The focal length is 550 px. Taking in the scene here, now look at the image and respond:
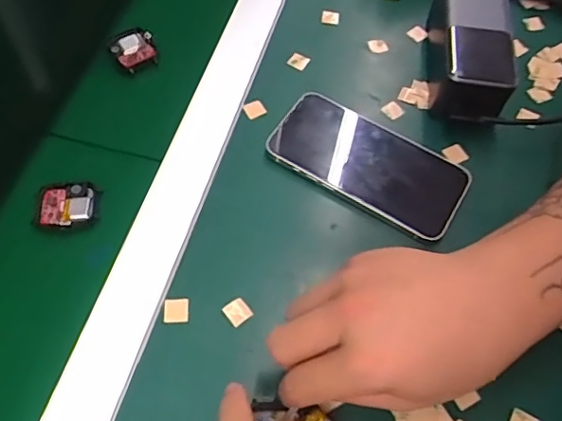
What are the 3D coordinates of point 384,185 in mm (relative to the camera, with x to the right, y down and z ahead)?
(76, -19, 407)

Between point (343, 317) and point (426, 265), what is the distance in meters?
0.059

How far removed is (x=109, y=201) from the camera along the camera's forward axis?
39.5cm

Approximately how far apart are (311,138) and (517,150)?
6.61 inches

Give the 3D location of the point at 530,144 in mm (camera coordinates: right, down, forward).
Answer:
(198, -53, 441)

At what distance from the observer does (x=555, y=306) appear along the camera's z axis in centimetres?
28.9

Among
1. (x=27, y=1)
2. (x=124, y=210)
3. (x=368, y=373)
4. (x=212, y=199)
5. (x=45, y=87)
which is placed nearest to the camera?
(x=368, y=373)

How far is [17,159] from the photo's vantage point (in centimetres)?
100.5

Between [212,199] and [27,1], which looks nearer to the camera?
[212,199]

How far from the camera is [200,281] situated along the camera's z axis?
456 millimetres

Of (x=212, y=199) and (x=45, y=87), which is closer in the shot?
(x=212, y=199)

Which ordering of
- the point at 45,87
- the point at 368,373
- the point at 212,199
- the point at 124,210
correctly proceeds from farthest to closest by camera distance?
the point at 45,87
the point at 212,199
the point at 124,210
the point at 368,373

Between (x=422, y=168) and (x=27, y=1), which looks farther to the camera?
(x=27, y=1)

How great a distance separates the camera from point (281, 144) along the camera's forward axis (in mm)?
414

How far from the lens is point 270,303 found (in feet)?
1.524

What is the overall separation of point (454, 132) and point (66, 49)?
2.321ft

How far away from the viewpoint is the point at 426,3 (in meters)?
0.527

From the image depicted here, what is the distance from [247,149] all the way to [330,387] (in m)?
0.217

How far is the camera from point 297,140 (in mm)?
420

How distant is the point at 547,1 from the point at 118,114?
41.5cm

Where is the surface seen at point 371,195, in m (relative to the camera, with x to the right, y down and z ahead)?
(0.066, -0.011, 0.403)

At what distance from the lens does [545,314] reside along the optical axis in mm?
288

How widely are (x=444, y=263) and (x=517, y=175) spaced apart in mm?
190
